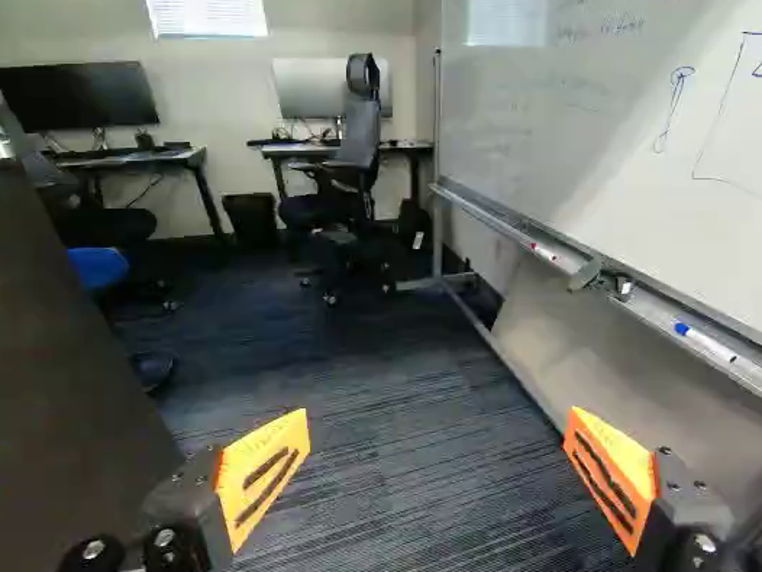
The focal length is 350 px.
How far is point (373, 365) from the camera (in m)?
1.663
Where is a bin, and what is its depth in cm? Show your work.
Position in the image: (251, 220)
Endpoints: (247, 194), (253, 248)
Size in the image = sqrt((253 - 247)**2 + (248 - 194)**2) = 54 px
Actual size ~ 42.7 cm
Depth = focal length * actual size / size in the image = 350 * 42.7 / 54 = 276.8 cm
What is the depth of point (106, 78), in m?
2.116
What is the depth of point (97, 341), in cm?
84.1
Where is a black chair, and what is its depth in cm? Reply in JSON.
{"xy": [361, 132], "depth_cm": 195.1}
